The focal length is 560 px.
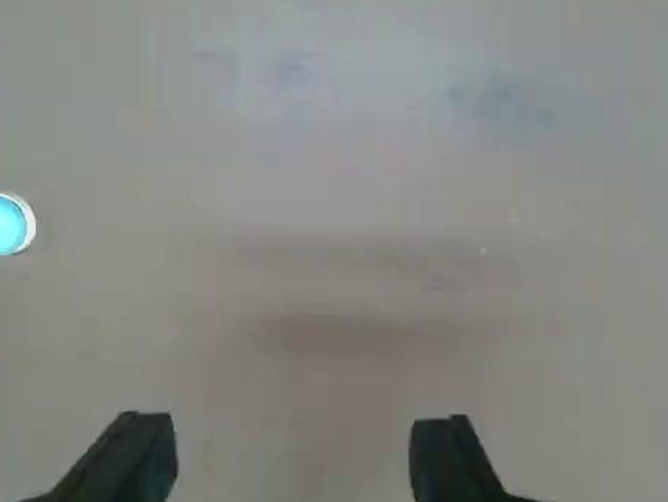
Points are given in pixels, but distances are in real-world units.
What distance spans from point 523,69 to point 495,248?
0.18 meters

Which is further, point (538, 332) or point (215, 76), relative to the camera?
point (538, 332)

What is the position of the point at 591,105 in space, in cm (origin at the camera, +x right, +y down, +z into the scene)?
(24.9, -14.1, 53.5)

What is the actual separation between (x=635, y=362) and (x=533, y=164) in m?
0.24

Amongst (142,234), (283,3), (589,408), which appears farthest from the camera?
(589,408)

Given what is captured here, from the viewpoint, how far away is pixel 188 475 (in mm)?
623

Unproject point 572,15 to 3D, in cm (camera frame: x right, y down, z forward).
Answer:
(22.5, -22.2, 51.9)

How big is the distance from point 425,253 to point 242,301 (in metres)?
0.20

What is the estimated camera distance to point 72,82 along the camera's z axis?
535mm

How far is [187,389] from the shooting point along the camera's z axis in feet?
1.97

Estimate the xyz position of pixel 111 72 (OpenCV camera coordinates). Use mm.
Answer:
(-216, -173, 533)

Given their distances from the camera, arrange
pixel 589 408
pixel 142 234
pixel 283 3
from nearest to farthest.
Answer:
pixel 283 3 < pixel 142 234 < pixel 589 408

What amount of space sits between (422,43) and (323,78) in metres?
0.10

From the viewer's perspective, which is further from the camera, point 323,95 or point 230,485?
point 230,485

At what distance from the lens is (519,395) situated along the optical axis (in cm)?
59.9

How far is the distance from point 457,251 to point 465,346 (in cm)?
10.3

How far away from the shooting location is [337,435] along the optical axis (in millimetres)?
610

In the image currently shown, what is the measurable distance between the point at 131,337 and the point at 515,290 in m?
0.41

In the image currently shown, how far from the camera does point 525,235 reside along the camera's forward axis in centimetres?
56.2

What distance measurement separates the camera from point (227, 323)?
0.58 meters

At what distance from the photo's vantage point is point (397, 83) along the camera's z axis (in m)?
0.53

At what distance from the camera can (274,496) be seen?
0.63 m
